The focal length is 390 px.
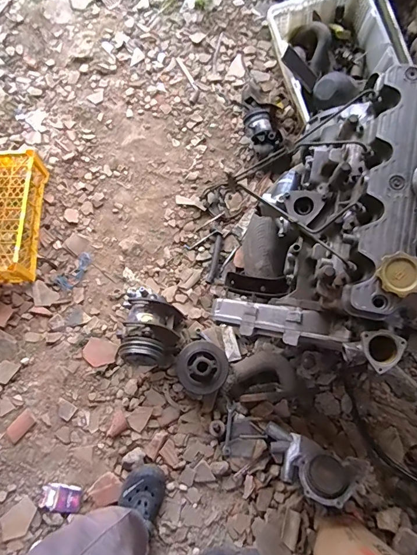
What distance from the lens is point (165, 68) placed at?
1587mm

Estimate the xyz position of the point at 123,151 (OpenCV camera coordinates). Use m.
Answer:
(-0.323, -0.479, 1.479)

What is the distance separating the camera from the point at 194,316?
129.0cm

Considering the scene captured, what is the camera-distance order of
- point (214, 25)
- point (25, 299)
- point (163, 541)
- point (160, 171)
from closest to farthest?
1. point (163, 541)
2. point (25, 299)
3. point (160, 171)
4. point (214, 25)

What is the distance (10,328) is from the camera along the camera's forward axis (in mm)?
1281

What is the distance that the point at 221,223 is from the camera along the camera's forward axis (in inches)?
54.05

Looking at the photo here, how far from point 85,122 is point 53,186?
0.304 meters

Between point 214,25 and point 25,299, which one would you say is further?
point 214,25

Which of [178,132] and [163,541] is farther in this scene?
[178,132]

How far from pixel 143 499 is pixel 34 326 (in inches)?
25.11

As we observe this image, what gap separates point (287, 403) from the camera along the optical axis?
47.10 inches

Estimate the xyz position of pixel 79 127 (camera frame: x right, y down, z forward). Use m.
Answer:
(-0.502, -0.585, 1.516)

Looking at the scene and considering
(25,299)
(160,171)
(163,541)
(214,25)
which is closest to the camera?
(163,541)

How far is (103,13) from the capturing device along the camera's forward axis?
1.665 m

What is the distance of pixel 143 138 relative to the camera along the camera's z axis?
1.495 metres

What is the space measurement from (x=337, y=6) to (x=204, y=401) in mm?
1477

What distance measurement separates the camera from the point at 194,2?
65.64 inches

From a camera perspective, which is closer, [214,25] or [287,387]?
[287,387]

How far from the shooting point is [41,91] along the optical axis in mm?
1567

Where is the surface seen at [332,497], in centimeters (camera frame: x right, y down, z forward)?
(31.6, 56.4, 100.7)

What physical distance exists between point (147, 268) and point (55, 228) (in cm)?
36.7

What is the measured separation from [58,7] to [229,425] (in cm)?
184.1

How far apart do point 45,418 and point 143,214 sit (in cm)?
74.3
